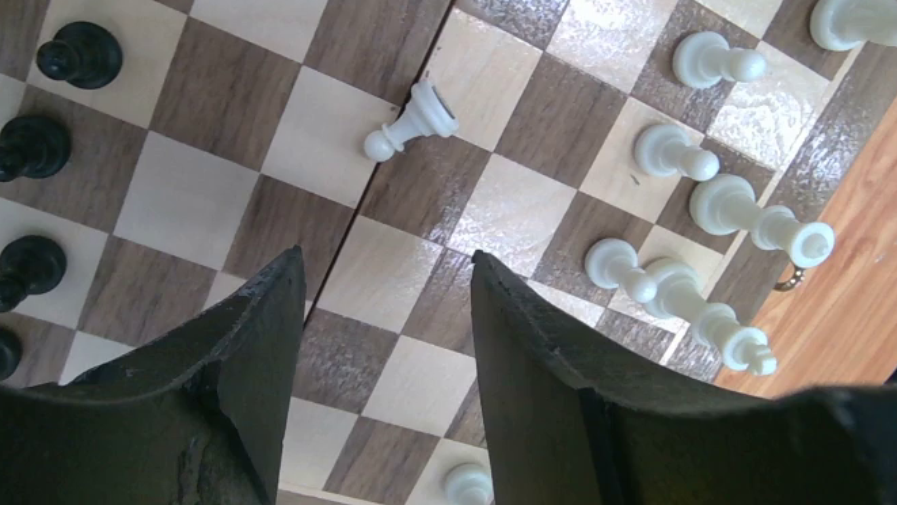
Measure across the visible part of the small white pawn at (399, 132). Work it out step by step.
True size ~ 2.5 cm
Edges: (367, 156), (443, 102)
Apparent size = sqrt((443 - 367)**2 + (156 - 102)**2) = 93 px
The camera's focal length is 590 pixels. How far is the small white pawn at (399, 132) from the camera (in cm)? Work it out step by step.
Depth = focal length * true size / apparent size = 590 * 2.5 / 93 = 15.9 cm
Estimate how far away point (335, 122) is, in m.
0.156
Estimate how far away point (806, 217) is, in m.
0.191
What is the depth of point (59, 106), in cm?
14.4
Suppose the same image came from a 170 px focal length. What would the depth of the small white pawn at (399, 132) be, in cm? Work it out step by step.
Depth = focal length * true size / apparent size = 170 * 2.5 / 93 = 4.6 cm
